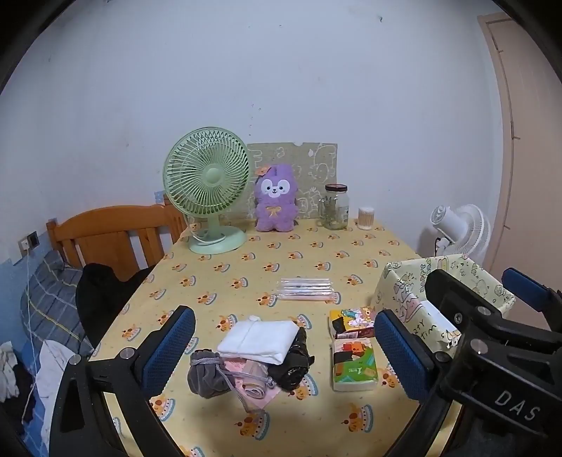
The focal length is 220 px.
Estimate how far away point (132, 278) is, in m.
0.814
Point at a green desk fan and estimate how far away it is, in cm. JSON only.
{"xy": [206, 172], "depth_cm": 43.7}
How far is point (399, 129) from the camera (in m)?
0.669
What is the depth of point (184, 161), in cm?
41.7
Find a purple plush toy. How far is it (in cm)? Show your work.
Position in the image: (276, 187)
Edge pixels: (256, 198), (294, 197)
Span in the image = √((294 − 256)² + (198 − 197)²) = 38 px
True span ≈ 12.5 cm
Depth = focal length × true span / span in the image = 220 × 12.5 / 38 = 72.4 cm
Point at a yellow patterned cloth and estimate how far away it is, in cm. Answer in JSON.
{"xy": [315, 421], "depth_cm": 18.1}
